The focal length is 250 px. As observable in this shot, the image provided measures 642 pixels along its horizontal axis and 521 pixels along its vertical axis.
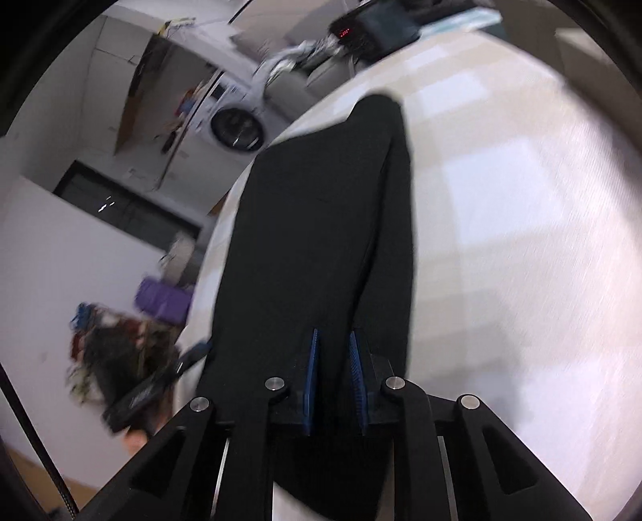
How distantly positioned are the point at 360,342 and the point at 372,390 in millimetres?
31

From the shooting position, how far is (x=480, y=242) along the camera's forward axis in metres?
0.120

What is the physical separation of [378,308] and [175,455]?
0.126 m

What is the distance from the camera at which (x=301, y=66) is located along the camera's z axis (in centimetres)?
115.5

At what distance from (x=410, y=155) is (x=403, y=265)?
3.76 inches

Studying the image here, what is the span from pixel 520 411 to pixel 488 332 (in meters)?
0.044

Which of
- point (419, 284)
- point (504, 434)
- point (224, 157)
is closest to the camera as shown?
point (504, 434)

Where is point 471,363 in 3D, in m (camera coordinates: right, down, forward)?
(0.068, 0.043, 0.101)

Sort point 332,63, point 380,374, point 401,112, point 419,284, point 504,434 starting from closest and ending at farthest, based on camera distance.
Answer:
1. point 504,434
2. point 380,374
3. point 419,284
4. point 401,112
5. point 332,63

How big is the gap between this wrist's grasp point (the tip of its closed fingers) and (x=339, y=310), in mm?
26

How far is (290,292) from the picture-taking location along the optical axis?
7.46 inches

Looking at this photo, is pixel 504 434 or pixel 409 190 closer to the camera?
pixel 504 434

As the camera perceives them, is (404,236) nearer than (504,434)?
No

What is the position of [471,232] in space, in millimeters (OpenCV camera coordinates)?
(81, -25, 126)

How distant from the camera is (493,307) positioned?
0.344ft

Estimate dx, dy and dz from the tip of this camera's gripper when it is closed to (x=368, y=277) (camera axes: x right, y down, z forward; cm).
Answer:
(2.2, -3.5, 2.6)

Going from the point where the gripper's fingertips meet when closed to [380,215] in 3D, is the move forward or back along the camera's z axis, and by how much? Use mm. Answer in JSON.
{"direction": "forward", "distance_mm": 40}

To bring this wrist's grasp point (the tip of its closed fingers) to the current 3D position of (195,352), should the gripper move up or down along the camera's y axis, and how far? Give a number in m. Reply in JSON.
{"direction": "down", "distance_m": 0.052}

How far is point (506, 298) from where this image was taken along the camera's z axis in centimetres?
10.2

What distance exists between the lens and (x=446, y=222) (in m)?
0.138

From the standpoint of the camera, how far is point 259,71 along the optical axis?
112.7cm

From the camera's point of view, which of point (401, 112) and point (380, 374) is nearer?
point (380, 374)

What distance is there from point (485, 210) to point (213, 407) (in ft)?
0.531

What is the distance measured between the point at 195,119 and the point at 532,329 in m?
2.423

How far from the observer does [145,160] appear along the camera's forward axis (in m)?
2.258

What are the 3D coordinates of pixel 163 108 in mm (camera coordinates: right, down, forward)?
(-1769, -1761, 1710)

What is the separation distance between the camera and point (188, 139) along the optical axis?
6.006ft
